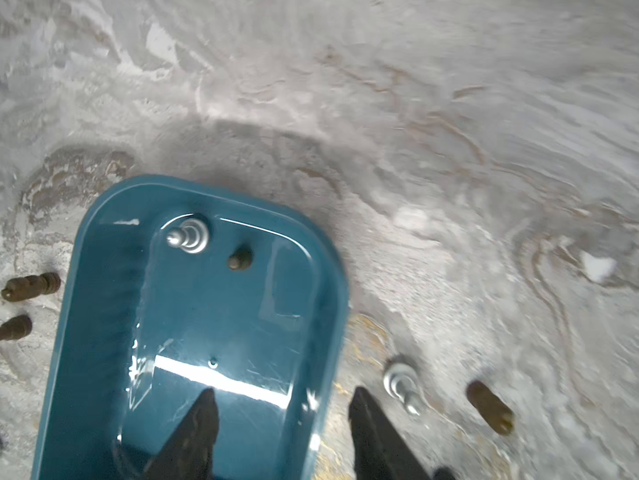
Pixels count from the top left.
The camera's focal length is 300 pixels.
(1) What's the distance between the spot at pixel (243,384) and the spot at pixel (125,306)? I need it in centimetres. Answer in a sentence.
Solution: The distance separating the spot at pixel (243,384) and the spot at pixel (125,306) is roughly 10.6 centimetres.
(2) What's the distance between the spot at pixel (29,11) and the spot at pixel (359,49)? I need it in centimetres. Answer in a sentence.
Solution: The distance separating the spot at pixel (29,11) and the spot at pixel (359,49) is roughly 26.7 centimetres.
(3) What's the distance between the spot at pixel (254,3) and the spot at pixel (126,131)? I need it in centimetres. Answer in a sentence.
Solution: The distance separating the spot at pixel (254,3) and the spot at pixel (126,131) is roughly 13.6 centimetres.
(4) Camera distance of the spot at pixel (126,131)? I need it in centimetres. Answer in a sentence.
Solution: Relative to the camera, the spot at pixel (126,131) sits at a depth of 21.8 centimetres.
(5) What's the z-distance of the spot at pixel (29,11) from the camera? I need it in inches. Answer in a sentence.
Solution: In camera coordinates, the spot at pixel (29,11) has a depth of 8.3 inches.
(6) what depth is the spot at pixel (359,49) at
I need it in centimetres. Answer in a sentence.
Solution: The spot at pixel (359,49) sits 22.4 centimetres from the camera.
